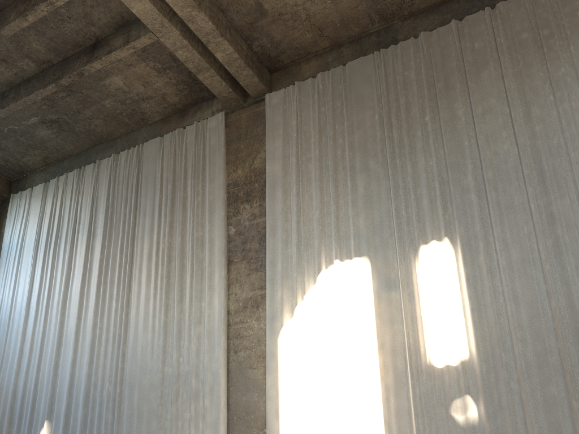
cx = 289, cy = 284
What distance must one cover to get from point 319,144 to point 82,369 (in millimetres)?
7212

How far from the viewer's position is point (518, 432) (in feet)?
22.4

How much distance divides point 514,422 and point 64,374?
375 inches

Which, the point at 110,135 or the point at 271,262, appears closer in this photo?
the point at 271,262

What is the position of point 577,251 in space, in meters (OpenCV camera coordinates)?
(4.12, -0.46, 7.12)

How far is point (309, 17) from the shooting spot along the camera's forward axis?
9.83 m

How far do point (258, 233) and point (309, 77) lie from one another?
363cm

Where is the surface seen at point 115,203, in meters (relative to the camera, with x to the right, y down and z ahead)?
(-4.30, -1.99, 12.28)

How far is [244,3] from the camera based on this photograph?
950 centimetres

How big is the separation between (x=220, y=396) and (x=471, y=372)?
4.49m

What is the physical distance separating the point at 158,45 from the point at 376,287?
6876mm

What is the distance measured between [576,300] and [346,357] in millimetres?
3502

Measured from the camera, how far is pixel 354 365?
8226mm

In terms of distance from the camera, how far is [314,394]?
8441 millimetres

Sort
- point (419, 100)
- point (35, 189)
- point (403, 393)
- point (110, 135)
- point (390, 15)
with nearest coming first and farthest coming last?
point (403, 393)
point (419, 100)
point (390, 15)
point (110, 135)
point (35, 189)

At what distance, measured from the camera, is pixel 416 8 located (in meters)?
9.71

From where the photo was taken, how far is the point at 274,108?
10688 millimetres

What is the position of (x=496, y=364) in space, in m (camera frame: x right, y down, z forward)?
(3.01, 1.16, 7.21)

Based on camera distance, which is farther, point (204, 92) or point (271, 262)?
point (204, 92)

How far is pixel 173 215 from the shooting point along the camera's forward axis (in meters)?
11.3

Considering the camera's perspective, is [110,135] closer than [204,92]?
No

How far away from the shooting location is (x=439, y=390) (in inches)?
295

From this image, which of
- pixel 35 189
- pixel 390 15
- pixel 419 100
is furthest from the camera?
pixel 35 189
